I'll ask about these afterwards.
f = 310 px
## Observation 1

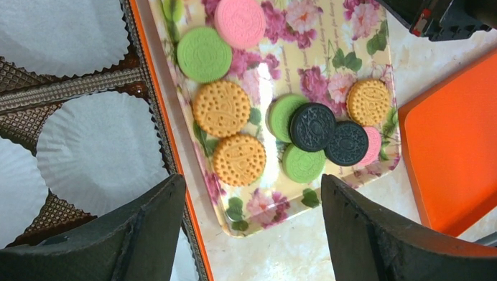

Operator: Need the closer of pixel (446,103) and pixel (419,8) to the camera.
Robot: Pixel (419,8)
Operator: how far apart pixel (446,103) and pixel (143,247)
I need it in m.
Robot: ~0.394 meters
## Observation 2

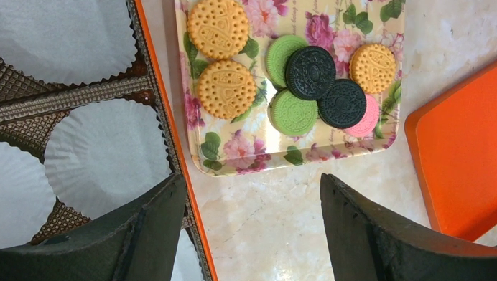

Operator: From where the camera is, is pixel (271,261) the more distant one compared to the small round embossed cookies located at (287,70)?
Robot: Yes
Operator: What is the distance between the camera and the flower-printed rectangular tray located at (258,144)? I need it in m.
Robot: ~0.285 meters
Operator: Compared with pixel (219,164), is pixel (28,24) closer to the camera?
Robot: Yes
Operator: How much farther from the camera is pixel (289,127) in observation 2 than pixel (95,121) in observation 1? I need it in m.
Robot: 0.046 meters
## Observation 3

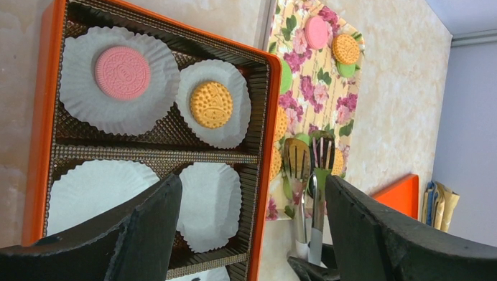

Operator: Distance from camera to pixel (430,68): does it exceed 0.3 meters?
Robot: Yes
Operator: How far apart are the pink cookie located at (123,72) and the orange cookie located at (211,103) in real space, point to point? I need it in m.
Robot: ~0.090 meters
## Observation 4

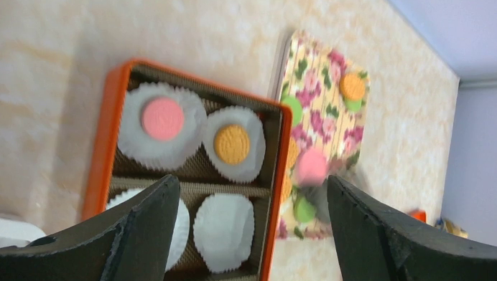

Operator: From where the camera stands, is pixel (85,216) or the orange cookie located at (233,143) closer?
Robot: Pixel (85,216)
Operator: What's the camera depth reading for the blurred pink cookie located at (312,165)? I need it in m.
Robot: ~0.484 meters
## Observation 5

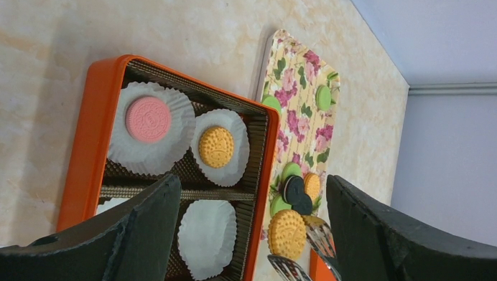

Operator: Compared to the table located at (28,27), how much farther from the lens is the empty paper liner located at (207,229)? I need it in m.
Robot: ~0.142 meters
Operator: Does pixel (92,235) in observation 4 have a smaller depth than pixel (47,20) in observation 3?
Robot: Yes
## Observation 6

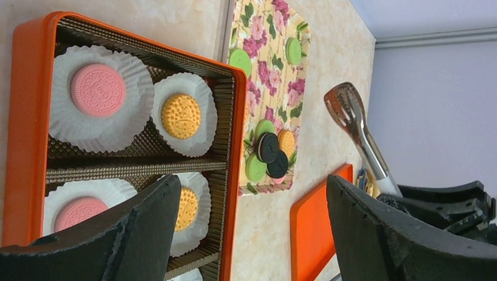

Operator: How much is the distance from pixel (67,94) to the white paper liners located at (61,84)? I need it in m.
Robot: ~0.009 meters
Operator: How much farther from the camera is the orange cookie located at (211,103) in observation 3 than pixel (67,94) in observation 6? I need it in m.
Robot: 0.072 meters
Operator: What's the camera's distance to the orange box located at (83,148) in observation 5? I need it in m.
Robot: ~0.244 meters
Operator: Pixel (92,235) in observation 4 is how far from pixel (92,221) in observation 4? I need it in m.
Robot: ~0.015 meters
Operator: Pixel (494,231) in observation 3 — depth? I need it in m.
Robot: ~0.763 meters
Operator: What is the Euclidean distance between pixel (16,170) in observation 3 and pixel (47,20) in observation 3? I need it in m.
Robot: ~0.110 meters
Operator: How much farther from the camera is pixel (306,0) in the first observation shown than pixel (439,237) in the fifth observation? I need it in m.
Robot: 0.204 meters
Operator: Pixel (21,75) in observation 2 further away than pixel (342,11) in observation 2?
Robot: No
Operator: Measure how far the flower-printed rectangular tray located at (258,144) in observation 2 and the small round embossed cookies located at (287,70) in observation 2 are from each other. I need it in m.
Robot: ~0.072 meters
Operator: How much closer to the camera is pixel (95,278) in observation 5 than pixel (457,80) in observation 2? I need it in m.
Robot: 0.283 meters
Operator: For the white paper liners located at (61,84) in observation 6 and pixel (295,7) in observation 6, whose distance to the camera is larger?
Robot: Pixel (295,7) in observation 6
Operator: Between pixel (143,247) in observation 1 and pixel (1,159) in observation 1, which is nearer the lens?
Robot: Pixel (143,247) in observation 1
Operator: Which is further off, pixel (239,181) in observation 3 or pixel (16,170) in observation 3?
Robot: Pixel (239,181) in observation 3
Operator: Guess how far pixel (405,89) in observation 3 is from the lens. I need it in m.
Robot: ~0.664 meters
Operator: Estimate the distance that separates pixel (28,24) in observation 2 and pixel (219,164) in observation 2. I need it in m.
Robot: ~0.172 meters
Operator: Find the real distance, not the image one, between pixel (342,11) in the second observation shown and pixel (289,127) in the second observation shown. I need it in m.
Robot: ~0.118 meters
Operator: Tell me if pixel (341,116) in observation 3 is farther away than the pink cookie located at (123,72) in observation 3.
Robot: Yes
